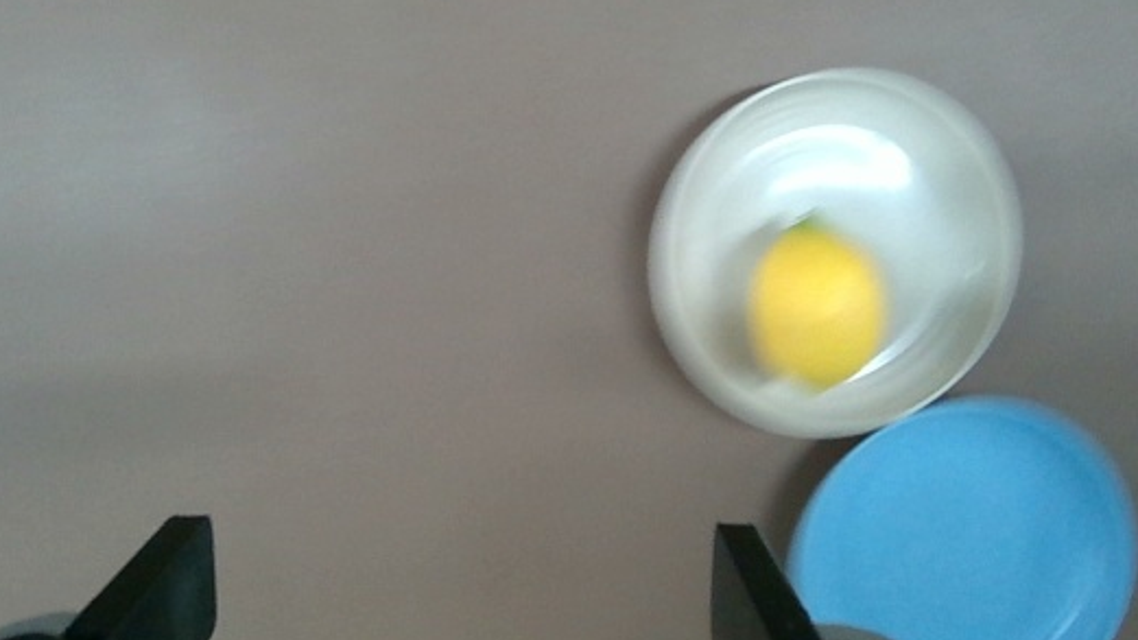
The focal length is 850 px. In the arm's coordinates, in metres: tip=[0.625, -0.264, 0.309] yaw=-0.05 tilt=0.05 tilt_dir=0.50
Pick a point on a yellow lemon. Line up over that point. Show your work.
Yellow lemon: at (818, 304)
Spot straight below the gripper: (475, 320)
Offset right in the image ≈ 0.171 m
Offset up in the image ≈ 0.013 m
Image right, in the arm's axes = (cos(yaw), sin(yaw)) = (cos(-0.05), sin(-0.05)) = (0.999, -0.050)
Image up, in the arm's axes = (-sin(yaw), cos(yaw)) = (0.050, 0.999)
Move = offset right · image right + offset up · image up = 0.171 · (0.999, -0.050) + 0.013 · (0.050, 0.999) = (0.171, 0.004) m
Target = tip + move = (0.625, -0.264) + (0.171, 0.004) = (0.796, -0.260) m
Length of the move = √(0.171² + 0.004²) = 0.171 m
Already lined up (within 0.02 m)? 0.171 ≥ 0.02, so no
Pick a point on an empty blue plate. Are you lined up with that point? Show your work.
Empty blue plate: at (968, 540)
Spot straight below the gripper: (475, 320)
Offset right in the image ≈ 0.288 m
Offset up in the image ≈ -0.141 m
Image right, in the arm's axes = (cos(yaw), sin(yaw)) = (cos(-0.05), sin(-0.05)) = (0.999, -0.050)
Image up, in the arm's axes = (-sin(yaw), cos(yaw)) = (0.050, 0.999)
Move = offset right · image right + offset up · image up = 0.288 · (0.999, -0.050) + (-0.141) · (0.050, 0.999) = (0.281, -0.155) m
Target = tip + move = (0.625, -0.264) + (0.281, -0.155) = (0.906, -0.419) m
Length of the move = √(0.281² + (-0.155)²) = 0.321 m
Lined up (within 0.02 m)? 0.321 ≥ 0.02, so no
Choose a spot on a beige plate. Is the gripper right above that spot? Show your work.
Beige plate: at (916, 160)
Spot straight below the gripper: (475, 320)
Offset right in the image ≈ 0.247 m
Offset up in the image ≈ 0.084 m
Image right, in the arm's axes = (cos(yaw), sin(yaw)) = (cos(-0.05), sin(-0.05)) = (0.999, -0.050)
Image up, in the arm's axes = (-sin(yaw), cos(yaw)) = (0.050, 0.999)
Move = offset right · image right + offset up · image up = 0.247 · (0.999, -0.050) + 0.084 · (0.050, 0.999) = (0.251, 0.072) m
Target = tip + move = (0.625, -0.264) + (0.251, 0.072) = (0.876, -0.192) m
Length of the move = √(0.251² + 0.072²) = 0.261 m
Lined up (within 0.02 m)? 0.261 ≥ 0.02, so no
